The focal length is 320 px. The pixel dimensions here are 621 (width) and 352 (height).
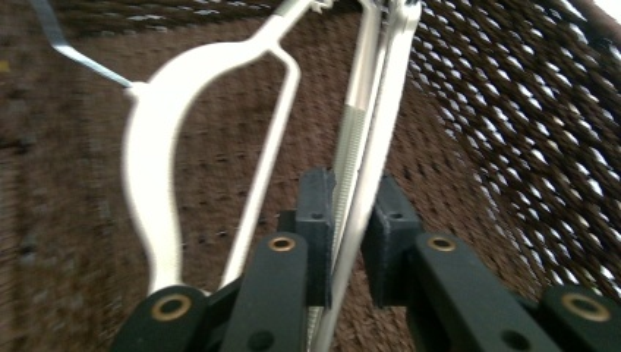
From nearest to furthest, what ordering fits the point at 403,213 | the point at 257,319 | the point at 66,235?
the point at 257,319 → the point at 403,213 → the point at 66,235

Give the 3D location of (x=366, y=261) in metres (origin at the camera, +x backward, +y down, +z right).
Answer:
(-0.086, 0.023, 0.015)

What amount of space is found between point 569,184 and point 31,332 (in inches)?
10.17

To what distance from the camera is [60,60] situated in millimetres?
197

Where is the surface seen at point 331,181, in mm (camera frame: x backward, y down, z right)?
(-101, 2, 7)

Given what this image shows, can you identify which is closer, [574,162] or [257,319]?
[257,319]

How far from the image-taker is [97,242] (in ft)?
0.583

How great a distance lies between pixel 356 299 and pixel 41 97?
20.4cm

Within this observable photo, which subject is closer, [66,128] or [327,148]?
[66,128]

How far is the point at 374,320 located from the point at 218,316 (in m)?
0.148

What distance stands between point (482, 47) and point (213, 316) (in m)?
0.223

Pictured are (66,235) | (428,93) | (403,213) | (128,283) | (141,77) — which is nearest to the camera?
(403,213)

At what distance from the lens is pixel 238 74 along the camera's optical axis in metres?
0.247

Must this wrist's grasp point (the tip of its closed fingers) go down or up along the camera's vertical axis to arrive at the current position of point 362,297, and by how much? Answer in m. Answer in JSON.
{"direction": "down", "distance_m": 0.066}

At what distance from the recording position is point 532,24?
0.172 metres

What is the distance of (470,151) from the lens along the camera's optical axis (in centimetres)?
23.6

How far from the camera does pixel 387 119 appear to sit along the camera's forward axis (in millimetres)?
84

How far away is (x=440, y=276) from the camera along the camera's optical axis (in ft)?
0.201

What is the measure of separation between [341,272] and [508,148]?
0.177m

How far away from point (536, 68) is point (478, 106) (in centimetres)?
4.7

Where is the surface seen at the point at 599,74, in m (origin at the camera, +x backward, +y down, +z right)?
(-0.149, -0.048, 0.136)

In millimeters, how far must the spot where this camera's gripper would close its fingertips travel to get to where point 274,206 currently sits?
100

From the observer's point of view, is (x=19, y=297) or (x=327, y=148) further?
(x=327, y=148)

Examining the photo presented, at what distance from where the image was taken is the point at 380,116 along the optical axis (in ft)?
0.275

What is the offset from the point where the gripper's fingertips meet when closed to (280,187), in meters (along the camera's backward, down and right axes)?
(-0.100, 0.000, -0.030)

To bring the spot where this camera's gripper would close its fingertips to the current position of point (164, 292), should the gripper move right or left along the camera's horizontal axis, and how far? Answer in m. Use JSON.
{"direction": "left", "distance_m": 0.038}

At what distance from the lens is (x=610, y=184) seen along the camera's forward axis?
0.516ft
